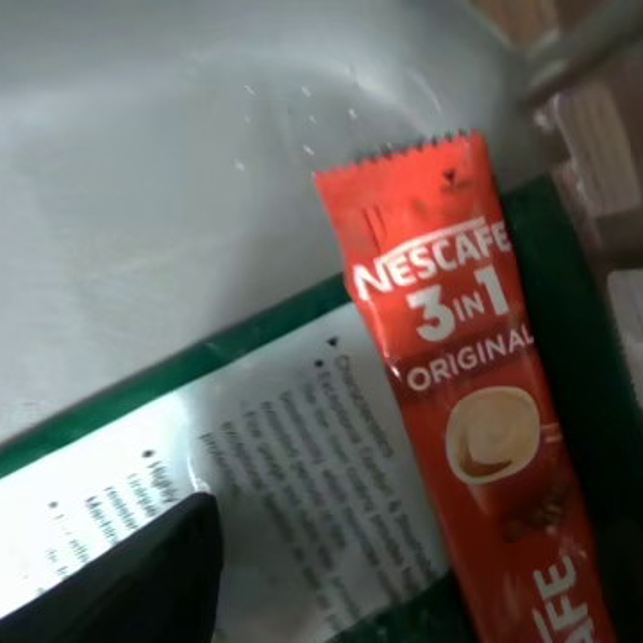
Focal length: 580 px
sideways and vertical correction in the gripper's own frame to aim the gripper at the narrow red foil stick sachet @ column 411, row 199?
Move the gripper 0.002 m right and 0.048 m up.
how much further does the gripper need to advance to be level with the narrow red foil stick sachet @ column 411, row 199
0.026 m from the fingertips.
